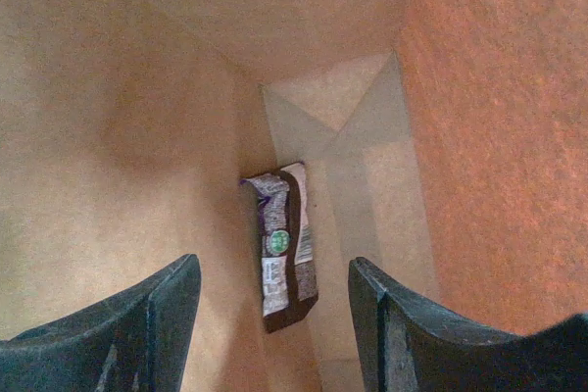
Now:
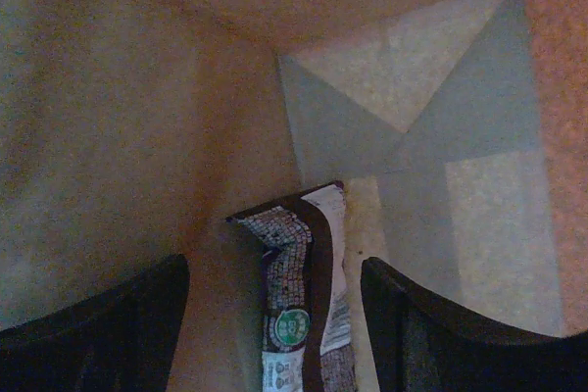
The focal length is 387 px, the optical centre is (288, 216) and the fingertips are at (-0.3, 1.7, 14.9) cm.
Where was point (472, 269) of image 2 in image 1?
[380, 210]
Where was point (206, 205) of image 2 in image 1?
[230, 170]
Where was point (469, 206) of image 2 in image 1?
[376, 173]
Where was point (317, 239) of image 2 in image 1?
[292, 190]
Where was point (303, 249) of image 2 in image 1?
[285, 194]
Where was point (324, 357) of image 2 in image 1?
[297, 266]
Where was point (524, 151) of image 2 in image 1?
[403, 141]
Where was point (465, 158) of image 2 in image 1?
[373, 145]
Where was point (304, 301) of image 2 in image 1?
[286, 226]
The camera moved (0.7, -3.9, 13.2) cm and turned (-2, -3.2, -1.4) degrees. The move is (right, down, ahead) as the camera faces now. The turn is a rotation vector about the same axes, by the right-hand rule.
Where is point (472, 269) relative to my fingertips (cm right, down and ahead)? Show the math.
Same point in image 1: (380, 210)
Lens distortion: small
Corrected for the turn = (380, 210) rotated by (2, 3.2, 1.4) degrees = (404, 199)
Parallax in y = 199 − 269 = -70 px
Pixels from centre = 199 − 216 = -17 px
Depth = (focal length × move down − pixels from centre × move ahead) / parallax = (387 × (-3.9) − (-17) × 13.2) / (-70) = (-1509.3 − (-224.4)) / (-70) = -1284.9 / (-70) = 18.4 cm
Right of the camera = (x − centre x) × depth / focal length = (472 − 288) × 18.4 / 387 = 8.7 cm
Down from the camera = (y − centre y) × depth / focal length = (269 − 216) × 18.4 / 387 = 2.5 cm
Offset = (right, down, depth) − fingertips = (8.7, 2.5, 18.4) − (-0.3, 1.7, 14.9) = (9.0, 0.8, 3.5) cm
If I closed now, would that point be between the fingertips? no
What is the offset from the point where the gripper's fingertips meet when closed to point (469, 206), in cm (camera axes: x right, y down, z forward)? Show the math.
Same point in image 1: (376, 173)
Lens distortion: small
Corrected for the turn = (376, 173) rotated by (2, 3.2, 1.4) degrees = (401, 161)
Parallax in x = 401 − 469 = -68 px
Pixels from centre = 401 − 288 = 113 px
Depth = (focal length × move right − pixels from centre × move ahead) / parallax = (387 × 0.7 − 113 × 13.2) / (-68) = (270.9 − 1491.6) / (-68) = -1220.7 / (-68) = 18.0 cm
Right of the camera = (x − centre x) × depth / focal length = (469 − 288) × 18.0 / 387 = 8.4 cm
Down from the camera = (y − centre y) × depth / focal length = (206 − 216) × 18.0 / 387 = -0.5 cm
Offset = (right, down, depth) − fingertips = (8.4, -0.5, 18.0) − (-0.3, 1.7, 14.9) = (8.7, -2.2, 3.1) cm
If I closed now, would that point be between the fingertips? no
